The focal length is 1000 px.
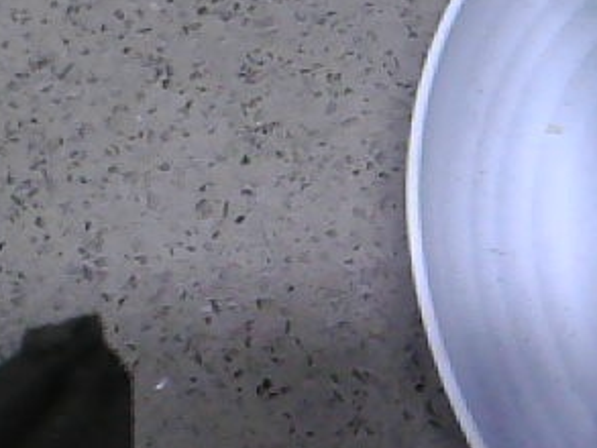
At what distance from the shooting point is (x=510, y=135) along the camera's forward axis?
0.23 meters

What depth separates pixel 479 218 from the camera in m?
0.22

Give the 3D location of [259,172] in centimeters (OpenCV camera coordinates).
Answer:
(-0.9, -1.2, 23.9)

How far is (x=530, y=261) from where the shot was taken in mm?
225

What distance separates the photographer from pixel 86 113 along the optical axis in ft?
0.81

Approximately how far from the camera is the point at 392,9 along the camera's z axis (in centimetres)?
25.4

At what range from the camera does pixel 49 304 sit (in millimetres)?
229

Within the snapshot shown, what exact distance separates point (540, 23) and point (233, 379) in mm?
112

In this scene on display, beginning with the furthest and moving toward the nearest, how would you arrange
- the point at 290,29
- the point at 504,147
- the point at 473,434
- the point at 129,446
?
1. the point at 290,29
2. the point at 504,147
3. the point at 473,434
4. the point at 129,446

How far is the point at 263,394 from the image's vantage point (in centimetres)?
22.0

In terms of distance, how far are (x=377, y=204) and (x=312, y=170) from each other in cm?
1.8

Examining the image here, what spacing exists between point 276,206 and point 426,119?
45 mm

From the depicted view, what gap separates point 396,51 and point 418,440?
0.10 meters

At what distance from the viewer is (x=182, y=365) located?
22.3 cm

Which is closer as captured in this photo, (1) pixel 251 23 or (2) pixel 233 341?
(2) pixel 233 341

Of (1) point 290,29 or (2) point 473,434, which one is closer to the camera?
(2) point 473,434

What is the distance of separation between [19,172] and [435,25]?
106 millimetres

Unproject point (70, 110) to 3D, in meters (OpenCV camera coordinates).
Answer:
(-0.053, -0.027, 0.246)

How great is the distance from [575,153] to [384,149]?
46 millimetres

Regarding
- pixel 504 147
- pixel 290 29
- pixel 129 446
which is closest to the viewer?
pixel 129 446

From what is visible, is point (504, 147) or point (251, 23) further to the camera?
point (251, 23)

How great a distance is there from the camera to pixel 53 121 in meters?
0.25

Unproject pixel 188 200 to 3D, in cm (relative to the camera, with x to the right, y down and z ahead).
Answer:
(-2.5, -0.6, 23.7)
